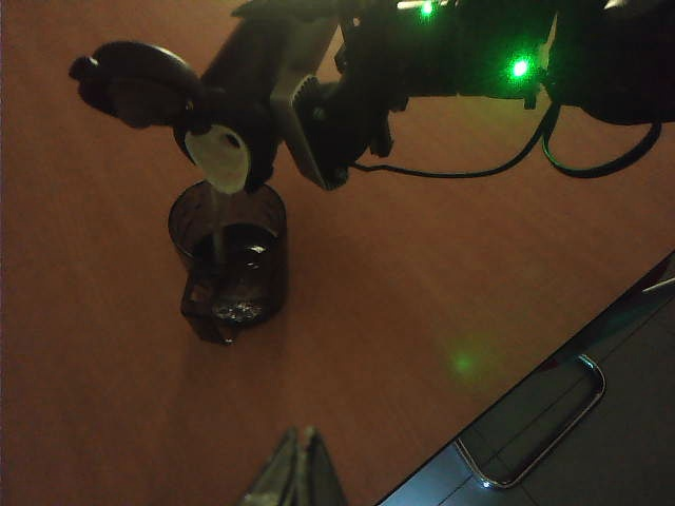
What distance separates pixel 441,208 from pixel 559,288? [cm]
12.8 cm
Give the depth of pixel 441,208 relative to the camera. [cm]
46.5 cm
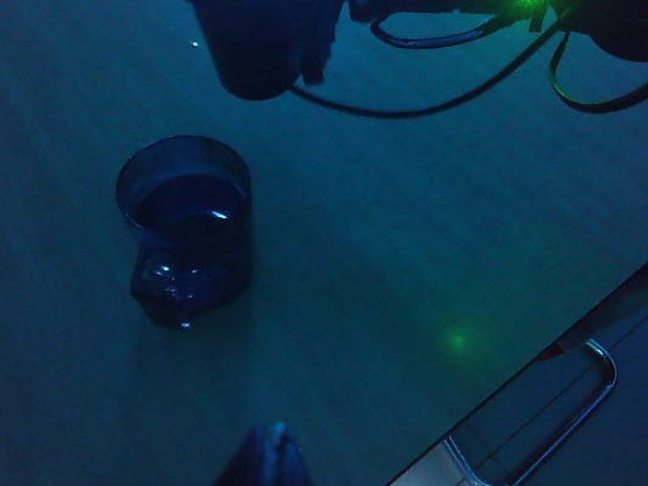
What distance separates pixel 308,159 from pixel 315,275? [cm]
11.2 cm
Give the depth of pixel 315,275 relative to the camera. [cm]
40.3 cm
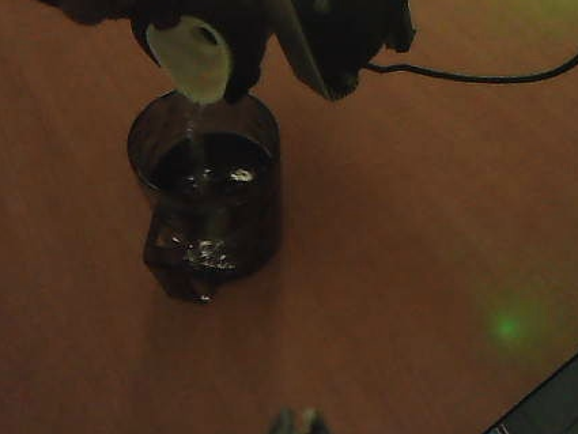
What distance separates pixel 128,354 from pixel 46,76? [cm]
23.8 cm
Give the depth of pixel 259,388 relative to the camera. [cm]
35.7 cm
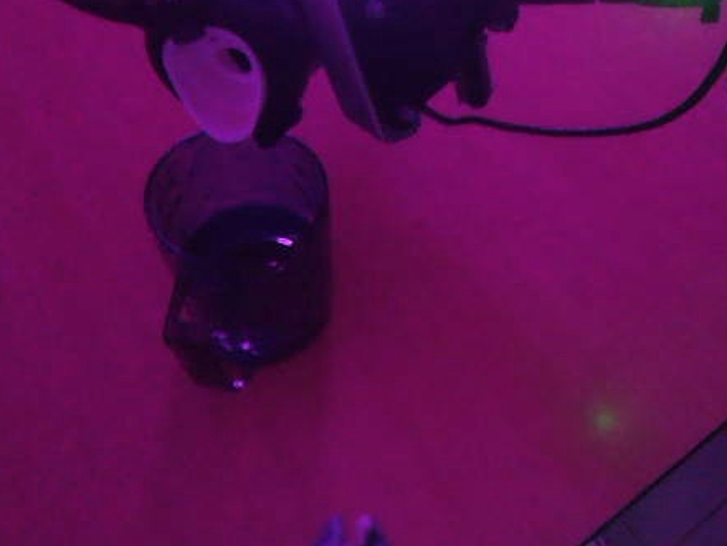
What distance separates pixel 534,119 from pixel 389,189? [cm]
11.2 cm
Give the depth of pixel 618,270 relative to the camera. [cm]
41.7 cm
